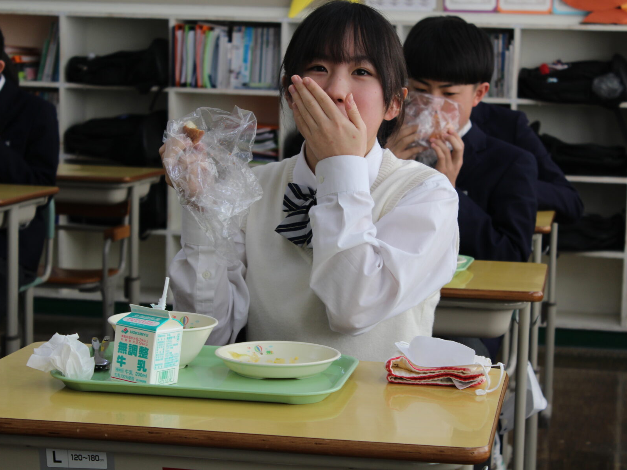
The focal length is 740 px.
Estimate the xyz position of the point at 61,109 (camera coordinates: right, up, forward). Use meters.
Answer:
(-1.47, 0.74, 4.38)

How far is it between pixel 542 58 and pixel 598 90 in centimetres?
51

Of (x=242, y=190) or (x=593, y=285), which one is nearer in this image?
(x=242, y=190)

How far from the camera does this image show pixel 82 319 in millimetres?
4466

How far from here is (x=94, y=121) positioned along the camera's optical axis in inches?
173

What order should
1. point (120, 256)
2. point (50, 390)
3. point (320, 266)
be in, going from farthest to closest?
point (120, 256) → point (320, 266) → point (50, 390)

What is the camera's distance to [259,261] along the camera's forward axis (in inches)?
54.8

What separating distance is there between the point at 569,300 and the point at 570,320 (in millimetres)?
247

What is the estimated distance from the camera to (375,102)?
128 cm

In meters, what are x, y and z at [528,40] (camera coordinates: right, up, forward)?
(1.21, 1.10, 4.19)

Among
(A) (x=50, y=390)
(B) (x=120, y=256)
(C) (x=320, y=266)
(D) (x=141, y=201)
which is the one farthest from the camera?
(D) (x=141, y=201)

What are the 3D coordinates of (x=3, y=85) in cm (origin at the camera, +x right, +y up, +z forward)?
(-129, 63, 313)

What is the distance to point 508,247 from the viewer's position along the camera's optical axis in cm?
227

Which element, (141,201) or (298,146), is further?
(141,201)

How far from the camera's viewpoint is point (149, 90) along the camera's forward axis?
13.9ft

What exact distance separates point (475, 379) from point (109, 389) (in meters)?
0.48

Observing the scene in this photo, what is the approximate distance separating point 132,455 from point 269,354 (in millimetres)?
259

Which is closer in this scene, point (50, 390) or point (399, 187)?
point (50, 390)

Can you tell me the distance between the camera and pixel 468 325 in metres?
1.78

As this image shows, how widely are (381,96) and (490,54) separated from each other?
49.2 inches

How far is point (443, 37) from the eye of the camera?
233cm

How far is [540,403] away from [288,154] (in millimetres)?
1001

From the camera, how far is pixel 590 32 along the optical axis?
4099 millimetres
